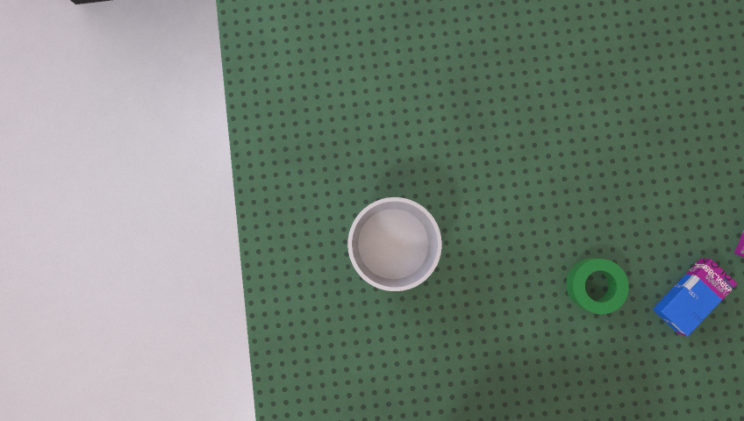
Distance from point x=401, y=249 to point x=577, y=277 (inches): 7.1
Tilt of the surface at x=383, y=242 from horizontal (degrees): 0
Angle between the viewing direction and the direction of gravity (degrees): 4
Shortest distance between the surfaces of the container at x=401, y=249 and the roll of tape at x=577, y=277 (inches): 5.6
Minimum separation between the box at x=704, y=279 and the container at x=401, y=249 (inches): 9.2
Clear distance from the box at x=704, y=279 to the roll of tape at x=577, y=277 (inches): 1.5
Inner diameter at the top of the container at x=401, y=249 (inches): 3.2
